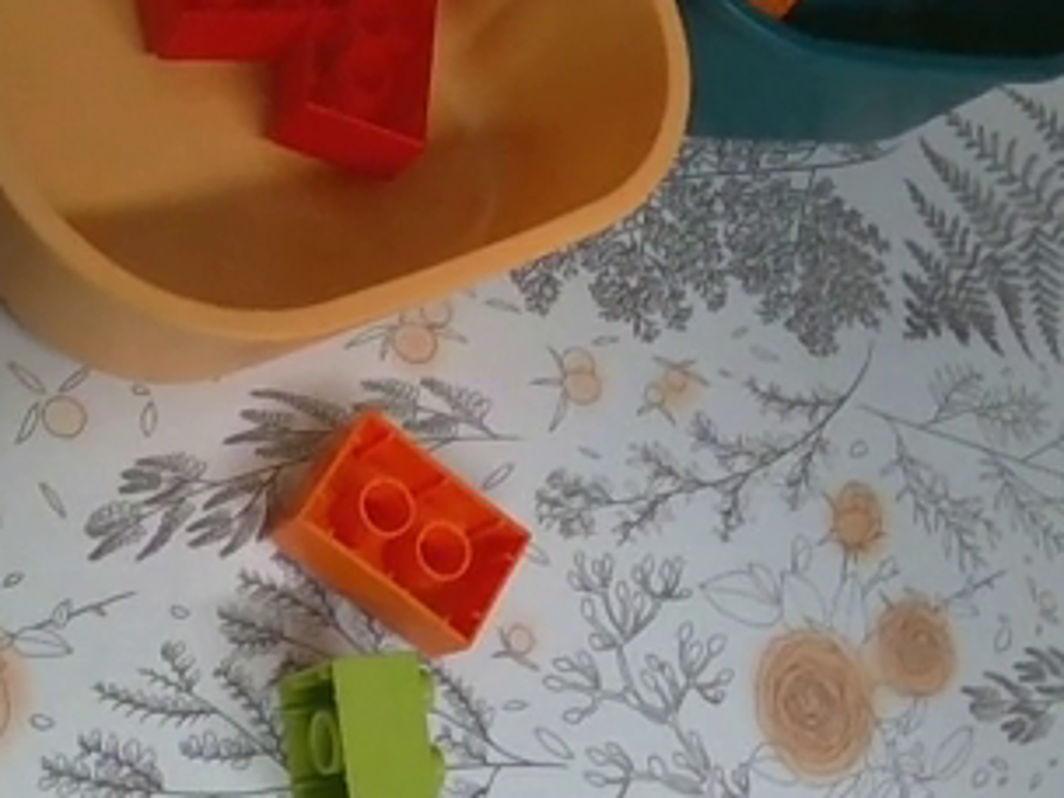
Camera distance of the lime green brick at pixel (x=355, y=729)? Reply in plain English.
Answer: Seen from the camera, the lime green brick at pixel (x=355, y=729) lies at a depth of 10.6 in.
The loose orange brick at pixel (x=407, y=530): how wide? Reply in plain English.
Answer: The breadth of the loose orange brick at pixel (x=407, y=530) is about 2.0 in.
